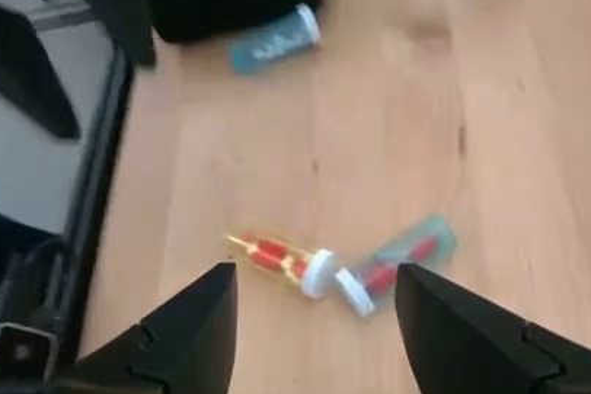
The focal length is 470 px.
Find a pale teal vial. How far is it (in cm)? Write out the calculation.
Position in the image: (274, 44)
Edges: (230, 63), (316, 20)
Size in pixels = √((316 - 230)² + (63 - 20)²) = 96 px
True size ≈ 6.7 cm
Depth = focal length × true size / size in pixels = 470 × 6.7 / 96 = 32.8 cm
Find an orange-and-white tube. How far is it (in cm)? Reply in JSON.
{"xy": [274, 255], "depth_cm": 27.6}
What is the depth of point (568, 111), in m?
0.272
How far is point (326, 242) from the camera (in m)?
0.274
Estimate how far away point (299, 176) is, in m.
0.297
